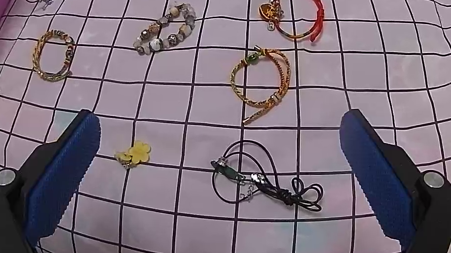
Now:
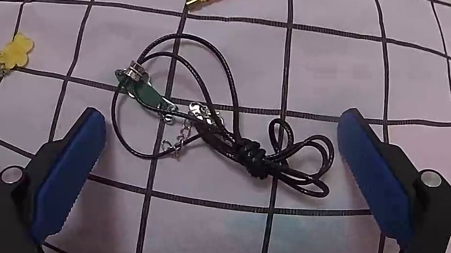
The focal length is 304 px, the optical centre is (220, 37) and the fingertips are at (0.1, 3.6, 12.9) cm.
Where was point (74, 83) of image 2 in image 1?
[185, 170]
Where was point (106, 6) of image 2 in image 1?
[196, 125]
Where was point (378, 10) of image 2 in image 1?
[349, 109]
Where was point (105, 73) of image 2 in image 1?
[203, 163]
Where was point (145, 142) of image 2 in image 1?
[231, 195]
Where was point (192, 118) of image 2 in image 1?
[253, 181]
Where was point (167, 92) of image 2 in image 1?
[239, 169]
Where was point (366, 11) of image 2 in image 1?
[342, 111]
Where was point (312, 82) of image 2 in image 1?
[312, 157]
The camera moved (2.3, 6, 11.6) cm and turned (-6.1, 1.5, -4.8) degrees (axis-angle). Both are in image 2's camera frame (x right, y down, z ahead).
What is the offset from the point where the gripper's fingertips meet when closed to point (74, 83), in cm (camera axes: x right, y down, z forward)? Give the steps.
Match in image 1: (185, 170)
Lens distortion: too large to triangulate
Depth by eye ≈ 12.3 cm
Right of the camera ≈ -6.5 cm
Down from the camera ≈ 2.1 cm
Offset = (right, down, depth) - fingertips = (-6.5, 2.1, 12.3) - (0.1, 3.6, 12.9) = (-6.6, -1.5, -0.6) cm
If I closed now, would that point be between the fingertips? no
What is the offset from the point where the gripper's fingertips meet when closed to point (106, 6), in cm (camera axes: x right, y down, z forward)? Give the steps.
Match in image 1: (196, 125)
Lens distortion: too large to triangulate
Depth by eye ≈ 14.2 cm
Right of the camera ≈ -5.7 cm
Down from the camera ≈ -1.5 cm
Offset = (right, down, depth) - fingertips = (-5.7, -1.5, 14.2) - (0.1, 3.6, 12.9) = (-5.8, -5.1, 1.3) cm
If I closed now, would that point be between the fingertips? no
